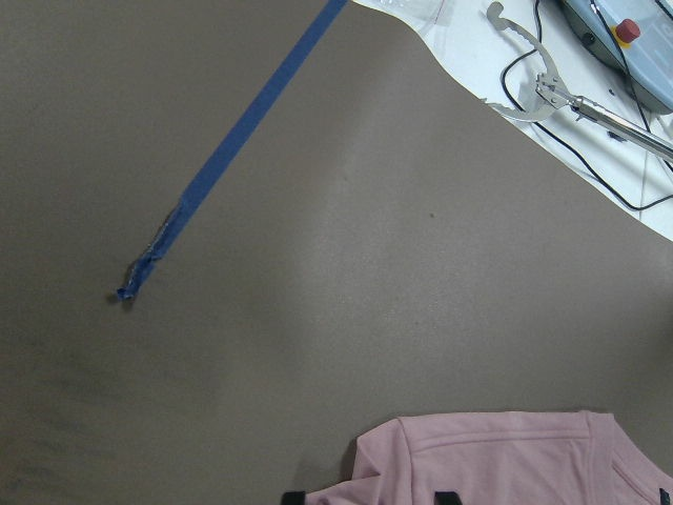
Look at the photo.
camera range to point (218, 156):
10.1 inches
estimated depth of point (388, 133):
12.2 inches
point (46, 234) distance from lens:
8.2 inches
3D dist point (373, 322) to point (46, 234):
6.3 inches
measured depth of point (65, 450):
7.3 inches
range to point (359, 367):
9.7 inches
